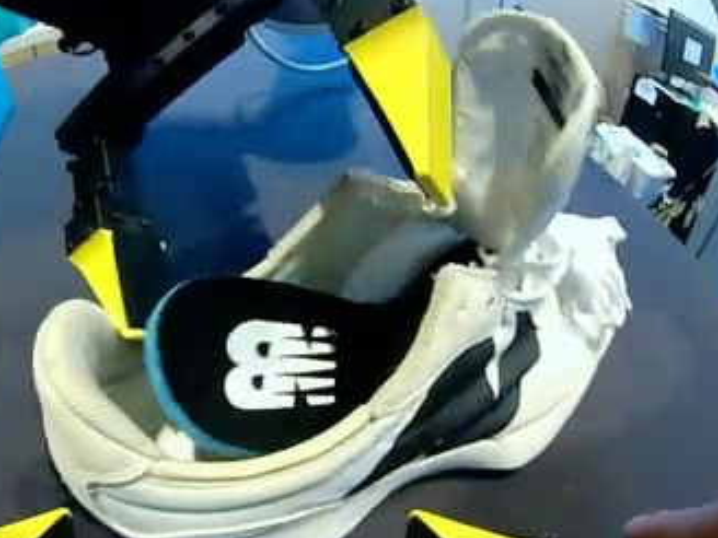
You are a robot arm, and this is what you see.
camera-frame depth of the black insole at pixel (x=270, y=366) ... 132 mm
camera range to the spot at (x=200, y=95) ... 491 mm
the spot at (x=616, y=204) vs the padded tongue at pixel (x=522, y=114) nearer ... the padded tongue at pixel (x=522, y=114)
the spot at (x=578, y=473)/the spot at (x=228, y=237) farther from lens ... the spot at (x=228, y=237)
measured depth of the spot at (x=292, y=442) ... 122 mm
